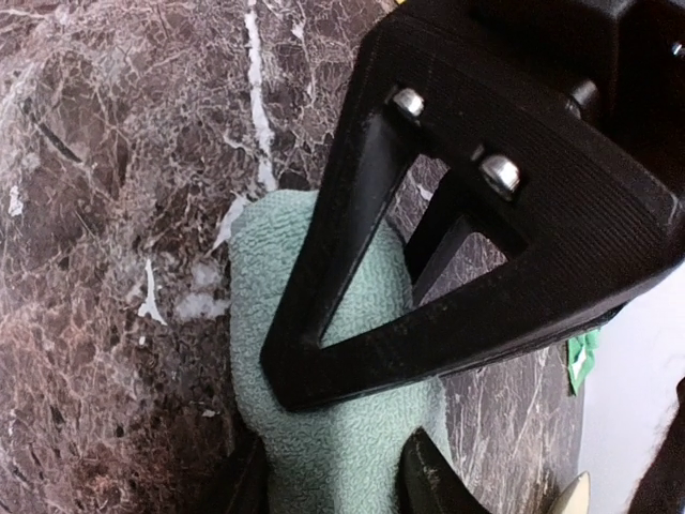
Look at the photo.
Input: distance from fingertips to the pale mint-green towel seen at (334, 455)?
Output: about 2.2 centimeters
